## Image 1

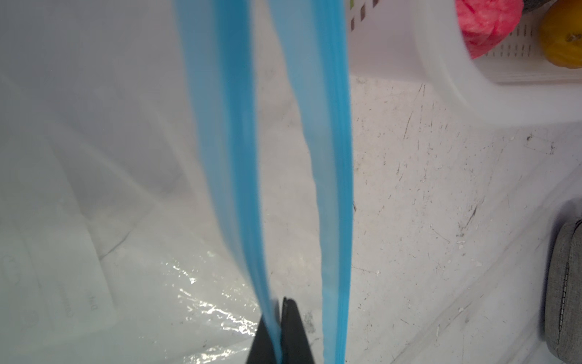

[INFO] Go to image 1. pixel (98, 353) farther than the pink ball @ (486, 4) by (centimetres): 2.0
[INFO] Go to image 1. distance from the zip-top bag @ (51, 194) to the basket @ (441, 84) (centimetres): 17.9
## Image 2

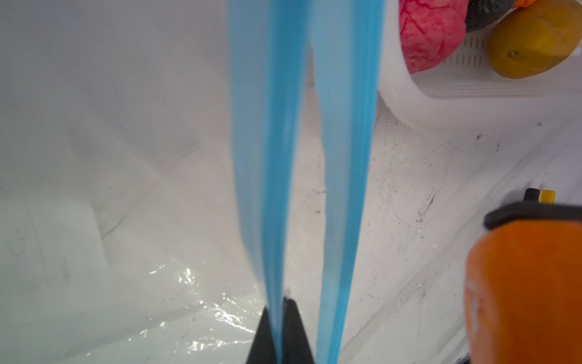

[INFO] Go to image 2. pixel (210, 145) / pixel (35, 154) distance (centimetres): 9.2
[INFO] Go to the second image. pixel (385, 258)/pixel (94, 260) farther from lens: pixel (385, 258)
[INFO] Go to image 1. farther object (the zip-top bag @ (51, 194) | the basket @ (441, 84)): zip-top bag
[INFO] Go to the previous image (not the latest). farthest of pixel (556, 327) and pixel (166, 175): pixel (556, 327)
